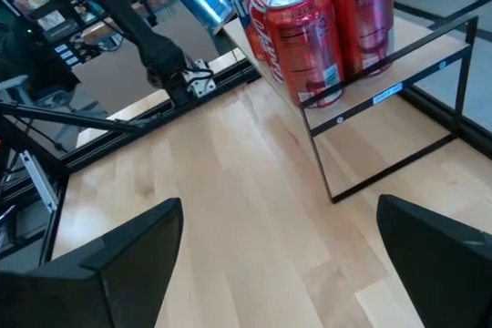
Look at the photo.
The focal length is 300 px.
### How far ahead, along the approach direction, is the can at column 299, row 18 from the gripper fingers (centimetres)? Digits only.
19.4

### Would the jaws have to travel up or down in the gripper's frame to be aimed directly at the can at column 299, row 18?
up

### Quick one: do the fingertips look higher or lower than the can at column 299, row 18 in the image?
lower

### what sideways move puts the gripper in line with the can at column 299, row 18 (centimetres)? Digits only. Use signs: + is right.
3.3

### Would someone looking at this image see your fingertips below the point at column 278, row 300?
no

